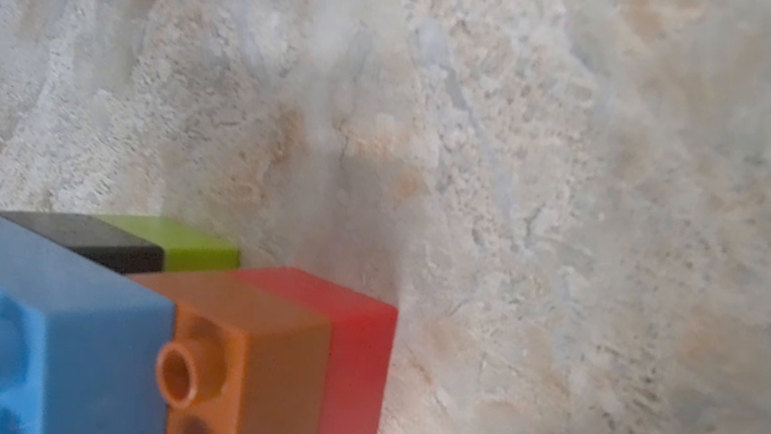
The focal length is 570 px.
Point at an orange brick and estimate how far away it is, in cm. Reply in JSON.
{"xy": [243, 356], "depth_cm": 8.6}
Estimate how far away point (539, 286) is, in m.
0.103
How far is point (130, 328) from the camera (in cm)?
8.4
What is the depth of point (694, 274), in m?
0.090
